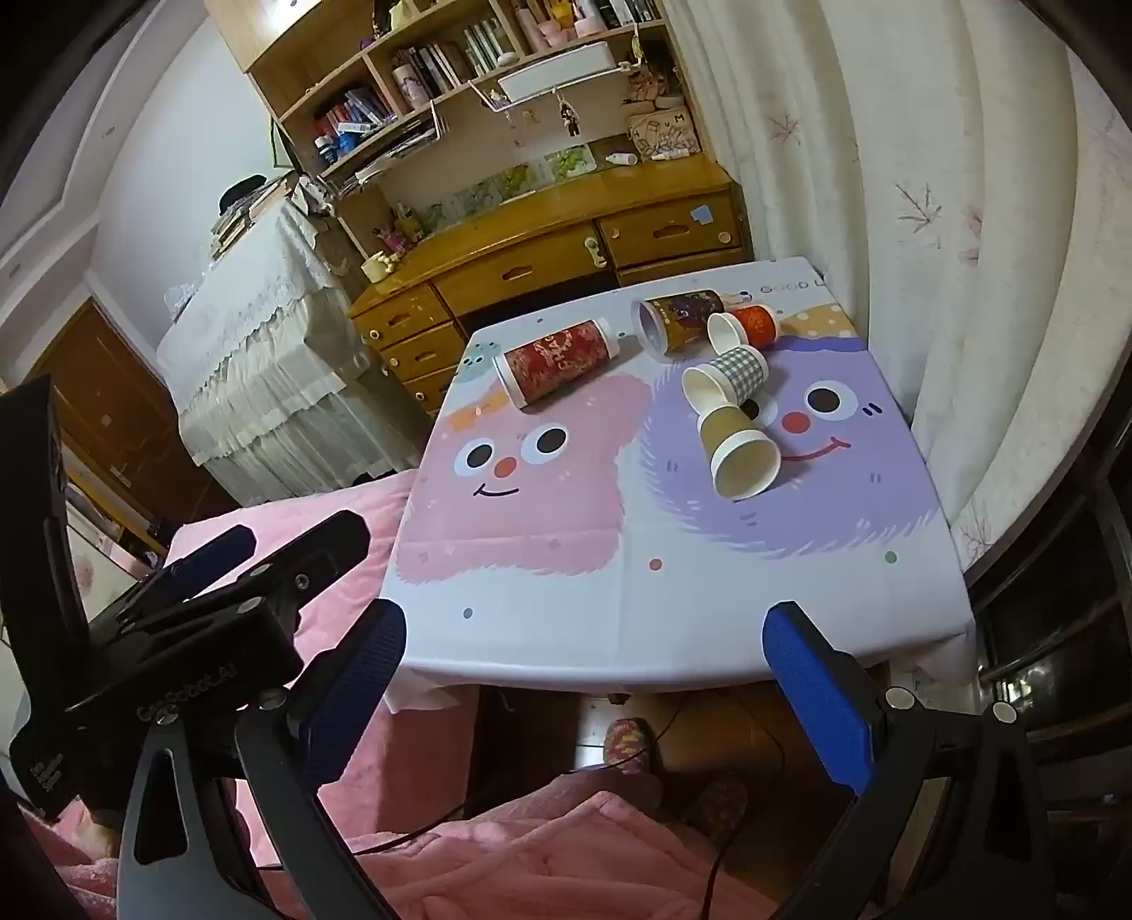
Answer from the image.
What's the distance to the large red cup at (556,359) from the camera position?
60.2 cm
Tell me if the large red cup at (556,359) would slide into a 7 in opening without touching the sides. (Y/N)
Y
